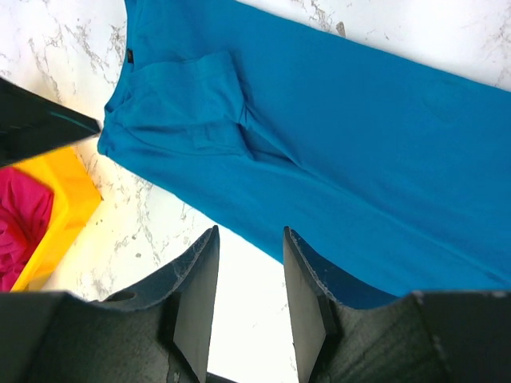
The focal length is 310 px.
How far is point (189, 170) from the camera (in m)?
0.370
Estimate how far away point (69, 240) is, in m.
0.481
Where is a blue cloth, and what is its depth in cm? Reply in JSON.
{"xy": [275, 123], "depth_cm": 31.4}
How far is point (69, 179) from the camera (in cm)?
42.9
